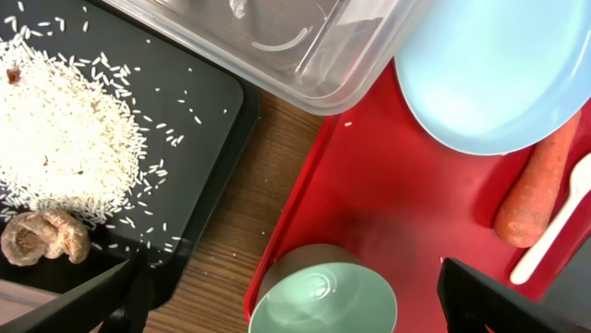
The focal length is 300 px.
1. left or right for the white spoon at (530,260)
Right.
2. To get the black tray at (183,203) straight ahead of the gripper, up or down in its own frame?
Down.
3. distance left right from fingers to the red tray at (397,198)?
Right by 8.9 cm.
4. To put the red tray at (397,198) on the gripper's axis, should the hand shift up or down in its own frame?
Down.
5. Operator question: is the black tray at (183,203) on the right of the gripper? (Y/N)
N.
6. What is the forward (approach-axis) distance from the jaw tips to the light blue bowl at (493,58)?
17.5 cm.
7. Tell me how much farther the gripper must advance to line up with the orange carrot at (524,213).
14.1 cm.
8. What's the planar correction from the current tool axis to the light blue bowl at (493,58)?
Right by 15.4 cm, up by 4.6 cm.
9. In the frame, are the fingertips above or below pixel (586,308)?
Above.
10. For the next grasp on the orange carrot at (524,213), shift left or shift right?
Right.
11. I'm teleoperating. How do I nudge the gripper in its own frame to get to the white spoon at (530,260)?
Right by 23.8 cm, down by 14.5 cm, forward by 15.9 cm.
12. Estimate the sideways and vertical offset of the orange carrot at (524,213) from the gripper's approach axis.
Right by 19.6 cm, down by 7.5 cm.
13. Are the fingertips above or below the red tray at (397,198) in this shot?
Below.
